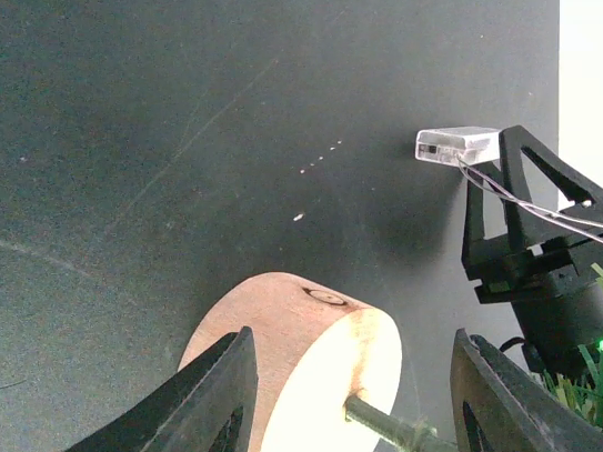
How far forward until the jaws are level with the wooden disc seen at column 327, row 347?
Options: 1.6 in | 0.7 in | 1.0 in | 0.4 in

1.6 in

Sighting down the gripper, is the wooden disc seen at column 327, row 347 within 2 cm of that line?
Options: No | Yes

No

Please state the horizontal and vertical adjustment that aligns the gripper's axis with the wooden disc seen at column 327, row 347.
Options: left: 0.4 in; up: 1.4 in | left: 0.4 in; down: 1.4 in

left: 0.4 in; down: 1.4 in

